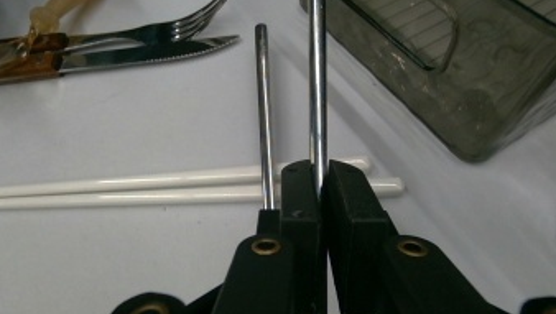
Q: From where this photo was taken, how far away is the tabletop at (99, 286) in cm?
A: About 15.1 centimeters.
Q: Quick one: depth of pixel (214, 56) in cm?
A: About 21.6 centimeters.
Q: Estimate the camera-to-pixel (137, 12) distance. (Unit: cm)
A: About 24.3 centimeters.
